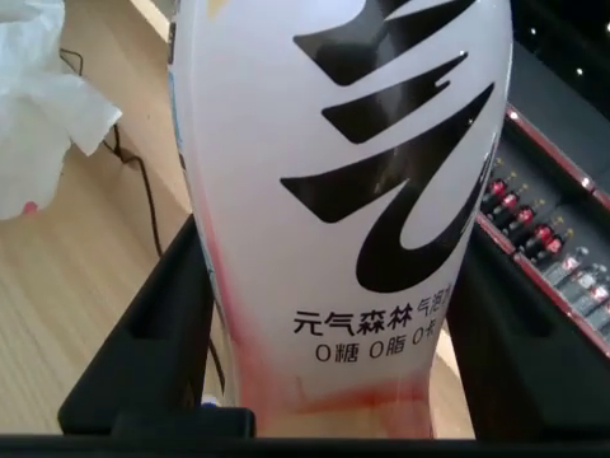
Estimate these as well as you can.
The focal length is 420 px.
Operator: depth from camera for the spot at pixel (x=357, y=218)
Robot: Roughly 7.2 cm from the viewpoint.
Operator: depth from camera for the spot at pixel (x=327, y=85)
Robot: Roughly 6.4 cm from the viewpoint.
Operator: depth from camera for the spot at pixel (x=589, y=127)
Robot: Roughly 180.5 cm from the viewpoint.
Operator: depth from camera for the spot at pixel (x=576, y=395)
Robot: Roughly 6.9 cm from the viewpoint.
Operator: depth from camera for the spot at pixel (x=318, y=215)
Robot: Roughly 7.2 cm from the viewpoint.
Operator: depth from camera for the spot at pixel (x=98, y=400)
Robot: Roughly 6.5 cm from the viewpoint.
